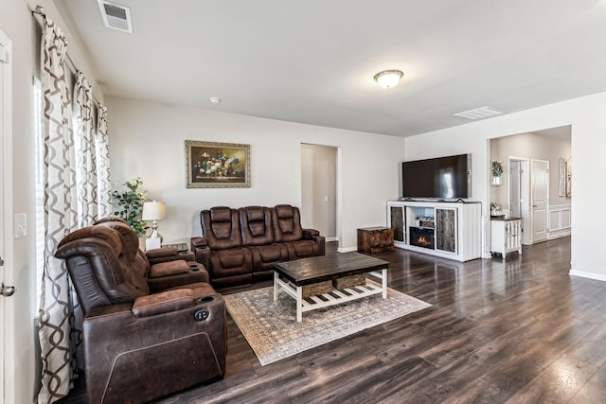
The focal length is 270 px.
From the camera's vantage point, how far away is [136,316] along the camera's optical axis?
1645mm

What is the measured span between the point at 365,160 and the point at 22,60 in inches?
219

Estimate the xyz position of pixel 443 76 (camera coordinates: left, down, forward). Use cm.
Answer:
(-164, -147, 316)

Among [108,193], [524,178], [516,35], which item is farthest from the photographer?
[524,178]

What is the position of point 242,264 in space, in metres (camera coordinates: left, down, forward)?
(0.85, 0.88, 3.81)

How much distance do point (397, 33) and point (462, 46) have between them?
2.35ft

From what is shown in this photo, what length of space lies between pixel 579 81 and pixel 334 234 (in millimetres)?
5242

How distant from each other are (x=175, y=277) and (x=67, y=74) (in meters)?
1.92

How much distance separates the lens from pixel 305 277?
2.75m

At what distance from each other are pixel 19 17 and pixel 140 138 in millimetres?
2734

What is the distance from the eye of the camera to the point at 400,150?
672 centimetres

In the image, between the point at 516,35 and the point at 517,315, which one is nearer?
the point at 516,35

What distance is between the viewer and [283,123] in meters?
5.18

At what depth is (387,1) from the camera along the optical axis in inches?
75.5

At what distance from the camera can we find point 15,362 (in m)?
1.39

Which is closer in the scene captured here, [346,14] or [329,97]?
[346,14]

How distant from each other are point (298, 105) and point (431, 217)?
3755 mm

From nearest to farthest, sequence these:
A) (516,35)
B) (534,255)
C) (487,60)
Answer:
1. (516,35)
2. (487,60)
3. (534,255)

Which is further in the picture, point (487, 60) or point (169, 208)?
point (169, 208)

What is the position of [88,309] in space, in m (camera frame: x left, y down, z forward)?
(1.31, 0.66, 1.66)

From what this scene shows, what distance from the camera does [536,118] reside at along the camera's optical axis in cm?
441

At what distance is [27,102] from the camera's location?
5.19ft

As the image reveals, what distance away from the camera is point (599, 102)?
381 cm
